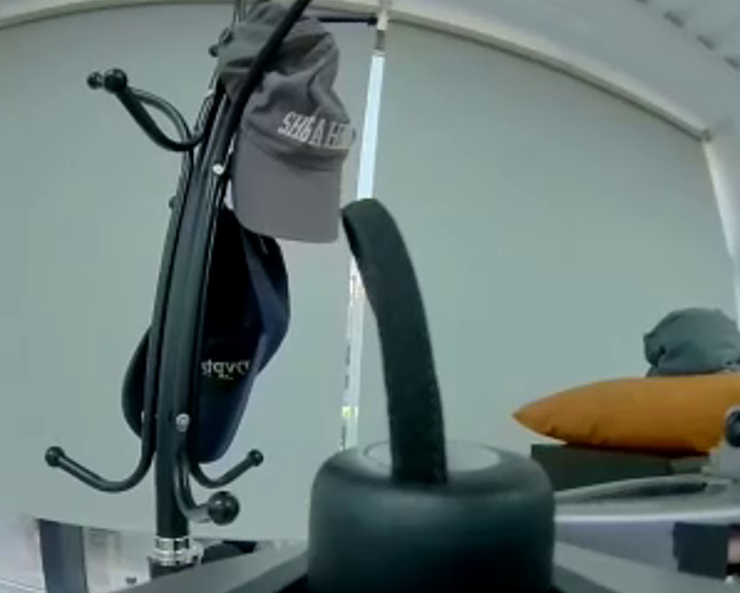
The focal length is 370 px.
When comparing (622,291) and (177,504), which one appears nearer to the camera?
(177,504)

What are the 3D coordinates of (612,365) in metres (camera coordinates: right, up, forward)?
(0.792, -0.206, 1.061)

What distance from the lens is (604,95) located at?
1442 mm

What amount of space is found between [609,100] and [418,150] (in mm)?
1030

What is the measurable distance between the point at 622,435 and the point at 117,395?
3.732ft

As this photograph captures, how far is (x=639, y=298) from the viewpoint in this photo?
1154 mm

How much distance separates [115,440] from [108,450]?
3.4 centimetres

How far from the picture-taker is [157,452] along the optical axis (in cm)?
29.9

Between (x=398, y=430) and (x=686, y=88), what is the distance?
7.511 feet

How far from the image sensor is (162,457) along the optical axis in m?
0.295

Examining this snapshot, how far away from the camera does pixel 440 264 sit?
107.6cm

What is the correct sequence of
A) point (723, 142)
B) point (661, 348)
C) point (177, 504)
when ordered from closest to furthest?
point (177, 504)
point (661, 348)
point (723, 142)

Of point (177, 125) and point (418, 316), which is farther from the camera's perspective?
point (177, 125)

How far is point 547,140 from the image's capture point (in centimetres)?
128.8

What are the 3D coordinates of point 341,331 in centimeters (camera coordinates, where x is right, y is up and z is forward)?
(-7.6, -9.0, 98.1)

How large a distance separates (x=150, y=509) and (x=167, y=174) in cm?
92.1

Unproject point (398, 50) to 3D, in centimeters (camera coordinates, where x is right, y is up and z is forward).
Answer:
(8.6, 91.7, 130.9)

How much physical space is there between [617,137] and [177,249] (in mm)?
1710

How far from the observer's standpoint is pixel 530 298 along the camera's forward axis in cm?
108.5

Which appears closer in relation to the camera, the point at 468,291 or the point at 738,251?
the point at 468,291

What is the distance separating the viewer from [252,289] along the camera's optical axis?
373 millimetres

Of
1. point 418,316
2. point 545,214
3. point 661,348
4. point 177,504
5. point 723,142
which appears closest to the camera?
point 418,316

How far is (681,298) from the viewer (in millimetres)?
1192
